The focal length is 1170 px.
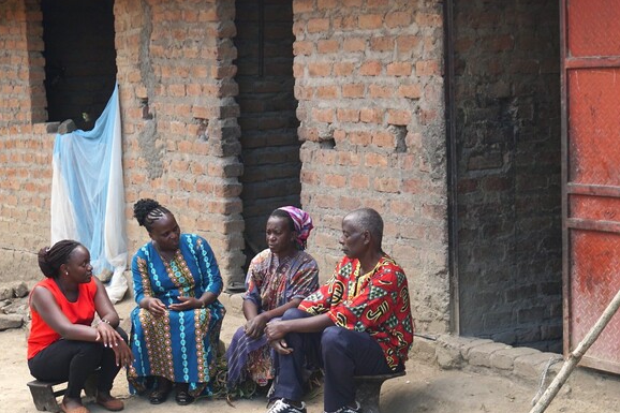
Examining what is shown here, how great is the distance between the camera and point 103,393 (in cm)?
636

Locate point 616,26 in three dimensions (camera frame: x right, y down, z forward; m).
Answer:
(1.41, -0.83, 5.41)

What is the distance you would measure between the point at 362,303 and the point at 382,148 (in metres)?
1.29

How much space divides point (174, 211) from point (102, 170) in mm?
956

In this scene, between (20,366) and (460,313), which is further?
(20,366)

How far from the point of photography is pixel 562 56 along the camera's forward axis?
18.7ft

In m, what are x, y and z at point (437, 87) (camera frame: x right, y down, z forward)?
(0.67, -0.63, 6.20)

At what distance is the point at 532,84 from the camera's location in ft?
21.6

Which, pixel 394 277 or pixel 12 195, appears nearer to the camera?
pixel 394 277

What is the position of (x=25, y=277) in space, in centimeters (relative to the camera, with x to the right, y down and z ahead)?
(-253, 63, 1030)

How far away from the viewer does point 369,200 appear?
674 cm

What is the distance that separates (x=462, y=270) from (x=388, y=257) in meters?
0.82

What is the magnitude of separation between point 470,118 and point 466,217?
0.54 metres

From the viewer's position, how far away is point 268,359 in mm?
6234

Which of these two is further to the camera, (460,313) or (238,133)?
(238,133)

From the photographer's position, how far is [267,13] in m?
8.40

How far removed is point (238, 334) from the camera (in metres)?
6.24

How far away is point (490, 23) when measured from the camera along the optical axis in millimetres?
6360

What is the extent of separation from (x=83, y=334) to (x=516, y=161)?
2580 mm

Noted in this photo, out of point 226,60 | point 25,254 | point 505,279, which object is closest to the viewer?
point 505,279

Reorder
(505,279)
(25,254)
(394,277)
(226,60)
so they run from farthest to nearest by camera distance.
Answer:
(25,254), (226,60), (505,279), (394,277)

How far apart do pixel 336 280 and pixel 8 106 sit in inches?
211

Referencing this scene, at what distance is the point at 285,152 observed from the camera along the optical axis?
868 centimetres
